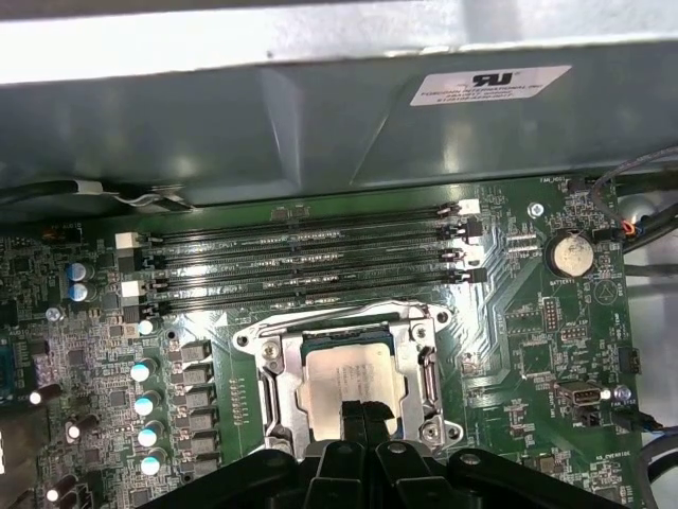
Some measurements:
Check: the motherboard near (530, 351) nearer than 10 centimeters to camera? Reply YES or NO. NO.
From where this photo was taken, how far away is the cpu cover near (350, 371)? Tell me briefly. 18.9 centimeters or so.
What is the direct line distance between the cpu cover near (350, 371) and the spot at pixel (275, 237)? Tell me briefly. That's roughly 7.0 centimeters.
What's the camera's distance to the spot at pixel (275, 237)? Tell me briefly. Estimated at 19.4 centimeters.
